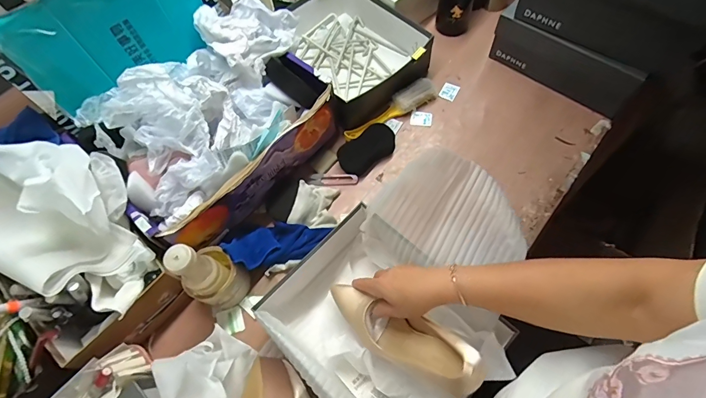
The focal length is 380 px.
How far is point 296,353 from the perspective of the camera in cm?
52.8

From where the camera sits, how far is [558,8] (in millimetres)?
706

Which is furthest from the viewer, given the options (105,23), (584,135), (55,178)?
(584,135)

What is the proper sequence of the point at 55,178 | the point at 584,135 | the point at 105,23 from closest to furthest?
1. the point at 55,178
2. the point at 105,23
3. the point at 584,135

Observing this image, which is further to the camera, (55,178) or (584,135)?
(584,135)

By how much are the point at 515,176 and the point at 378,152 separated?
0.278m

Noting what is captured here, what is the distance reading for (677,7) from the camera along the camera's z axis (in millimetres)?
612

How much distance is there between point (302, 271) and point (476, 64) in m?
0.603

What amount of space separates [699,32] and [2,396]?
1.298 metres

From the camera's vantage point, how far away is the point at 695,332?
0.883 ft

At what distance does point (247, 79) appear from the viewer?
0.690 meters

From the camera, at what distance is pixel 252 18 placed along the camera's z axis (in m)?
0.707

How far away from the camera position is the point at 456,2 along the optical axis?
82.6 centimetres

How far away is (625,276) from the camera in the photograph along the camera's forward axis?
361mm

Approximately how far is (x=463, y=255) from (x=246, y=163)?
1.244 feet

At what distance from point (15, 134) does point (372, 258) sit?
2.159 feet

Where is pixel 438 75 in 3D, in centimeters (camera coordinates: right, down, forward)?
(19.7, -28.4, 87.1)

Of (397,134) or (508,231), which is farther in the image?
(397,134)

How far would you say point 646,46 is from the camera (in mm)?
765

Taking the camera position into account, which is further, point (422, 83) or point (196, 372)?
point (422, 83)

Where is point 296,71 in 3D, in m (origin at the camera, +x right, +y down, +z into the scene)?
(-0.106, -0.238, 0.709)

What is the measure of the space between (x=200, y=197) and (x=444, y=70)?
1.966 ft

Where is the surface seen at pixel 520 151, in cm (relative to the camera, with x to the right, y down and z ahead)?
(34.7, -9.8, 78.4)
